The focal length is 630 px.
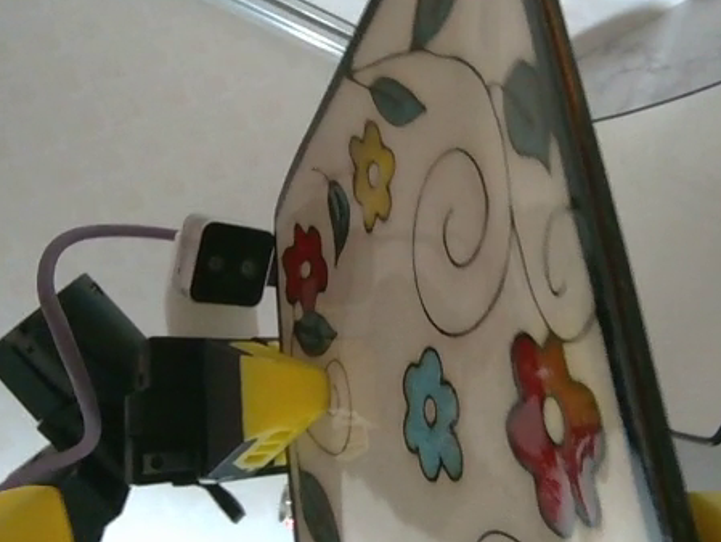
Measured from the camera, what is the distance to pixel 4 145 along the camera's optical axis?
69.4cm

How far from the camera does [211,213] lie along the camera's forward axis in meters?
0.749

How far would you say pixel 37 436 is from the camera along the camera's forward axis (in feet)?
2.299

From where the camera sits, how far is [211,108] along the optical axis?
2.468ft

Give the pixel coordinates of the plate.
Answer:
(479,353)

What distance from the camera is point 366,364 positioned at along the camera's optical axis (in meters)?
0.200

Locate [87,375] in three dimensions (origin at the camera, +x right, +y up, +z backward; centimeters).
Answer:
(-14.3, -5.5, -33.1)

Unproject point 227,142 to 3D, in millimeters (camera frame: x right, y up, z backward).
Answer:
(-159, 154, -758)

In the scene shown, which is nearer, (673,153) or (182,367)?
(182,367)

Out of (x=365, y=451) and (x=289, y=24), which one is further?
(x=289, y=24)

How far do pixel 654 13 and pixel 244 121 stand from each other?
0.453 m

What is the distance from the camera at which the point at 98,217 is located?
720 millimetres

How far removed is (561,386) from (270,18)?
2.410ft

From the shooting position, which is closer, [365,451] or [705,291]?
[365,451]

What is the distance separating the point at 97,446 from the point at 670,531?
1.097 feet

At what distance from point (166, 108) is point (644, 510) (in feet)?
2.421

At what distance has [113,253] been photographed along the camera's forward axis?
28.56 inches

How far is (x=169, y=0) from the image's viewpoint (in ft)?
2.423
